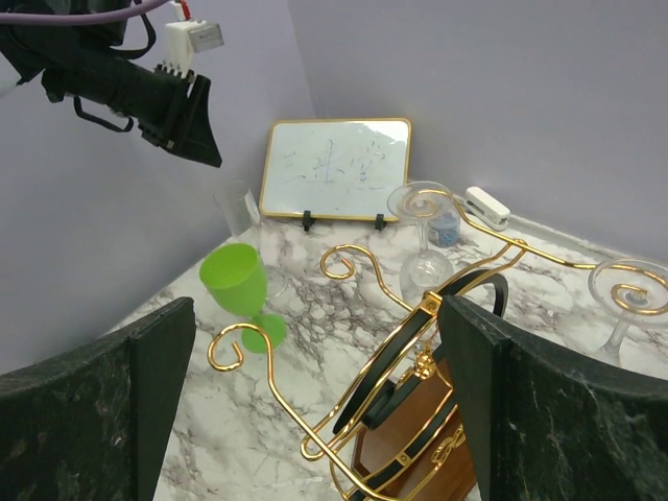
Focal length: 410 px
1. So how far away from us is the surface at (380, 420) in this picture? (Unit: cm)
32.9
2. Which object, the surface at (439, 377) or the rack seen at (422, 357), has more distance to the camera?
surface at (439, 377)
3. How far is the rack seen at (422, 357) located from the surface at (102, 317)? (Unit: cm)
64.8
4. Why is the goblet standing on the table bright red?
It isn't red; it's bright green.
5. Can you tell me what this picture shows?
A gripper's dark fingers reach toward a gold scrolled metal rack with clear stemmed glasses hanging from it, on a marble-patterned surface with a green goblet and a small whiteboard, while another black gripper hangs at the upper left.
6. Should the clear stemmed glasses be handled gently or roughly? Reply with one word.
Gently
